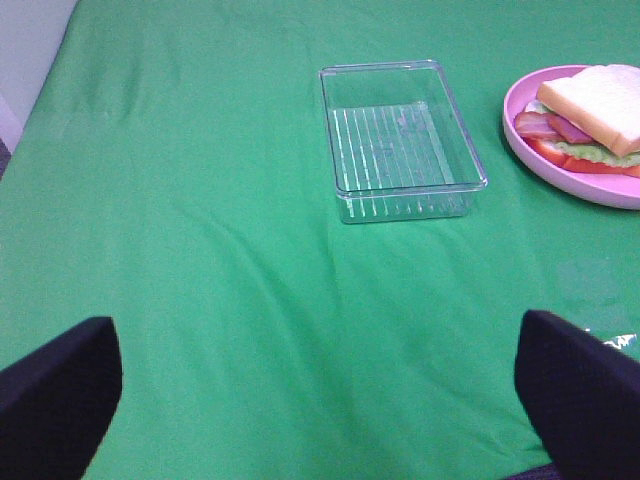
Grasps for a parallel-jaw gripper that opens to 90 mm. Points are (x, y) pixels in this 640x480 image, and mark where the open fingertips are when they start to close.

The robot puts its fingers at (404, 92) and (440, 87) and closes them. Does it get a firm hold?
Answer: No

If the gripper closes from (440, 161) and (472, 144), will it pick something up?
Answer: No

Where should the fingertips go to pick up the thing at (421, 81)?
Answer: [[427, 145], [468, 113]]

